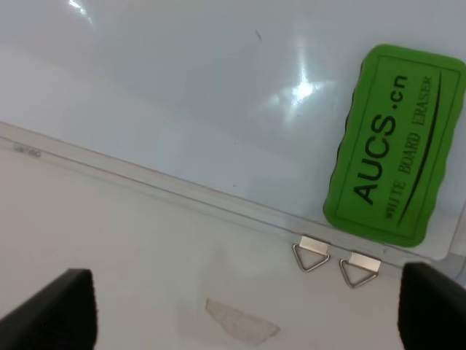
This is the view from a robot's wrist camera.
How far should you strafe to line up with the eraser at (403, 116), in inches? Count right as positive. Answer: 4.0
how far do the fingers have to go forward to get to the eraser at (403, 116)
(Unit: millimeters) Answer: 154
